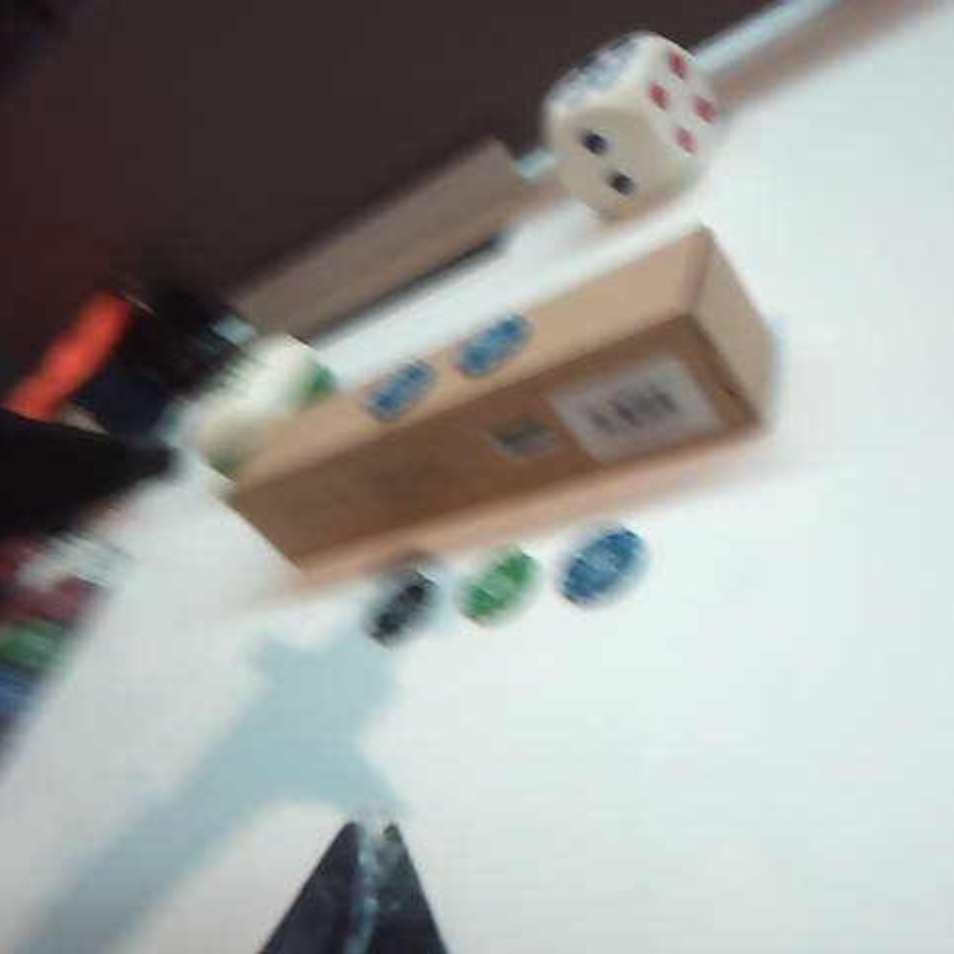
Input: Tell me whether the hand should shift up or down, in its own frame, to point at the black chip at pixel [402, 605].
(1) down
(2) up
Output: (1)
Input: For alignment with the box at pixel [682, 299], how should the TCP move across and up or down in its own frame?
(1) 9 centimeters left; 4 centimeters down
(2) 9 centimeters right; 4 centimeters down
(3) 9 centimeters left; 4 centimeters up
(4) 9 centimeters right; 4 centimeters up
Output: (2)
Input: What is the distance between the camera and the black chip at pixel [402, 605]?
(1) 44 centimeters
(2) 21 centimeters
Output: (1)
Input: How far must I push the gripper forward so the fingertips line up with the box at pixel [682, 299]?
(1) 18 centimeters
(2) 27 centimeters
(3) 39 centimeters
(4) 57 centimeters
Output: (2)
